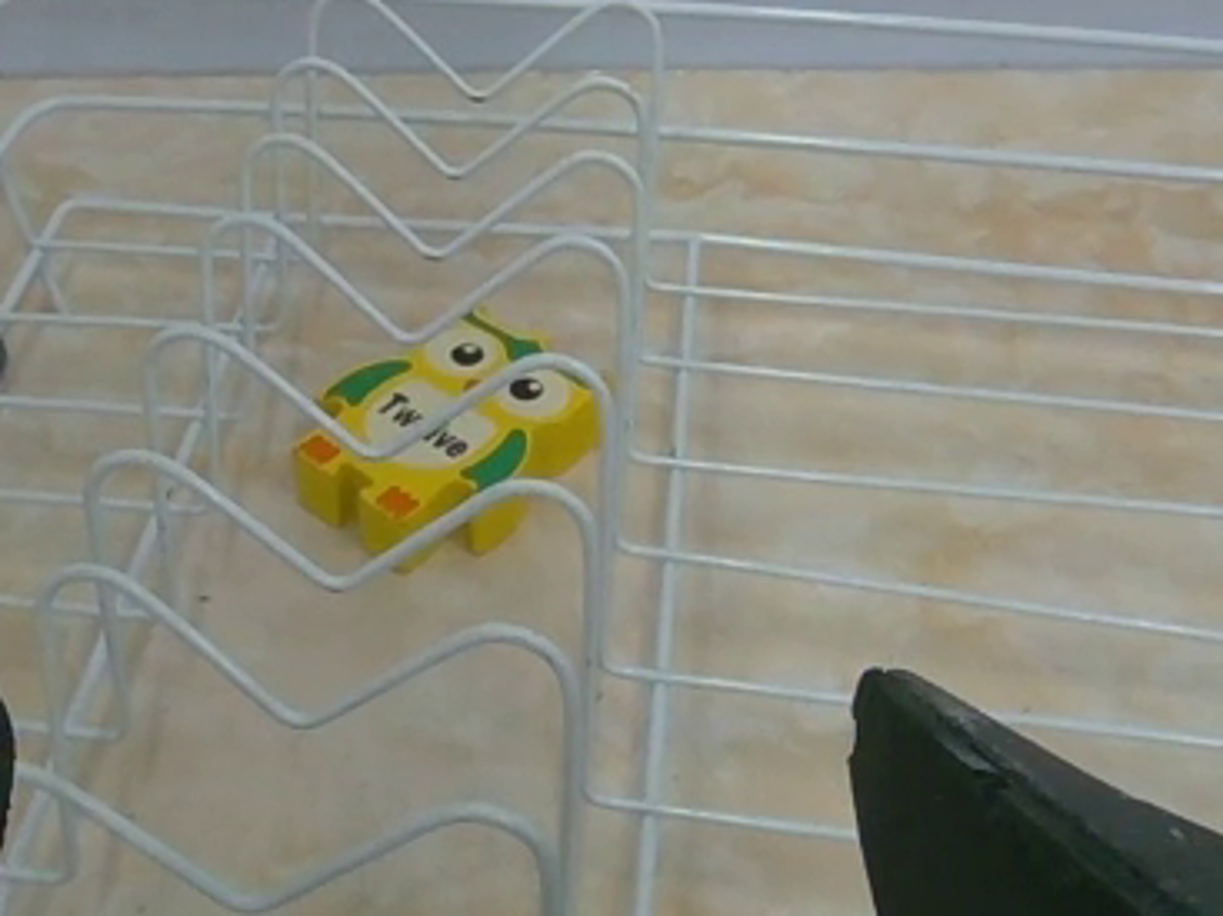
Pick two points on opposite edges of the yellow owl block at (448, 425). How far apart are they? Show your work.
Physical span ≈ 6.8 cm
Endpoints: (302, 495), (558, 374)
Span in the image = √((558 - 302)² + (495 - 374)²) = 283 px
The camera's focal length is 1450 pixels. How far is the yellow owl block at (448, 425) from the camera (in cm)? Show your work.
Distance = focal length · physical span / span in the image = 1450 · 6.8 / 283 = 34.8 cm
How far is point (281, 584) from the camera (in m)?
0.33
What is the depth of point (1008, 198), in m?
0.42
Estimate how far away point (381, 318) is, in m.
0.38
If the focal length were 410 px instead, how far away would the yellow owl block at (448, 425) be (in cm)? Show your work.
Distance = focal length · physical span / span in the image = 410 · 6.8 / 283 = 9.9 cm
